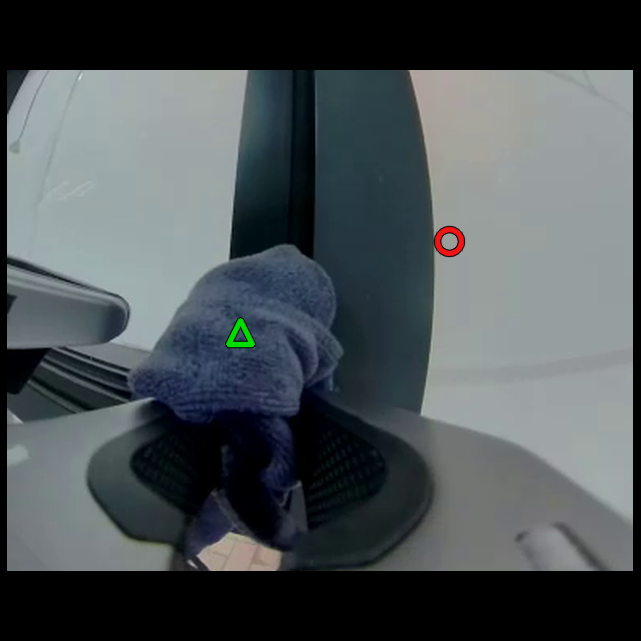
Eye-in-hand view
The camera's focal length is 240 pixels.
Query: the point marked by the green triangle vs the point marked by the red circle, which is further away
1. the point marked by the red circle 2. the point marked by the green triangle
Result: 1
